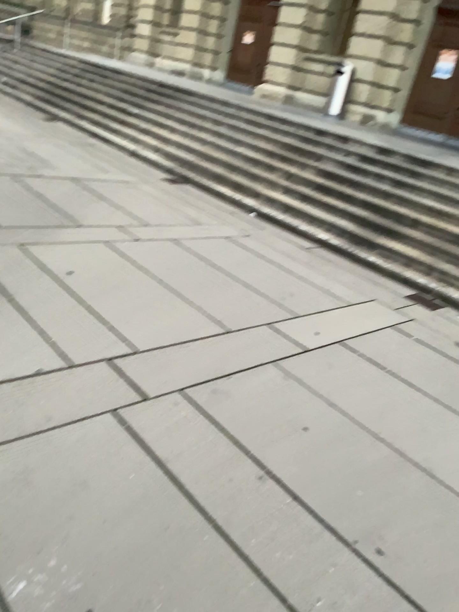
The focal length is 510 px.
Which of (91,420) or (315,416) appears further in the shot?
(315,416)

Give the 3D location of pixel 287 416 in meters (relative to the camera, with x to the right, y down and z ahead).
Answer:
(0.31, 0.62, 2.69)

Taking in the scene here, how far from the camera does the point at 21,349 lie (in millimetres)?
2703

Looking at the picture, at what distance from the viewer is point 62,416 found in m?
2.28

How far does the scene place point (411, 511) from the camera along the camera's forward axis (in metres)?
2.23

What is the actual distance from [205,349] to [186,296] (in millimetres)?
807

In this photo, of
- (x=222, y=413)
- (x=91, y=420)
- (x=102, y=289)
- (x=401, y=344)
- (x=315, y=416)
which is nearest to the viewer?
(x=91, y=420)

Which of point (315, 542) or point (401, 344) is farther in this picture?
point (401, 344)

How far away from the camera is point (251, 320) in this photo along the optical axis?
3.74 metres

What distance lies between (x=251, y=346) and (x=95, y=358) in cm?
105

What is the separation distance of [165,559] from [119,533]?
0.19m

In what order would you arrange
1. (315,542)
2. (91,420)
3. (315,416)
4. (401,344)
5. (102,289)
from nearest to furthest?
1. (315,542)
2. (91,420)
3. (315,416)
4. (102,289)
5. (401,344)

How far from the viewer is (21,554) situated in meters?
1.63

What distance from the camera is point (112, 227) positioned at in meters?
4.94

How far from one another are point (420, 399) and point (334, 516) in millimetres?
1378

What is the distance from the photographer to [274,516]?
2.03 metres

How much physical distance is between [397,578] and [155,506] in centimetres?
94

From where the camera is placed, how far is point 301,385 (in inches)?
119

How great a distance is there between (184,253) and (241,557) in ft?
10.7

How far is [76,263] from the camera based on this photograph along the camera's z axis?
3.98 m

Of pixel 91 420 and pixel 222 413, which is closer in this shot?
pixel 91 420

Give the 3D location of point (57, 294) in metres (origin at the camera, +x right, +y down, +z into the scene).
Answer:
(-1.15, -0.04, 3.41)

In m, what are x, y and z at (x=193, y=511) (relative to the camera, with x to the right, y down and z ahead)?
(-0.13, 0.82, 1.95)
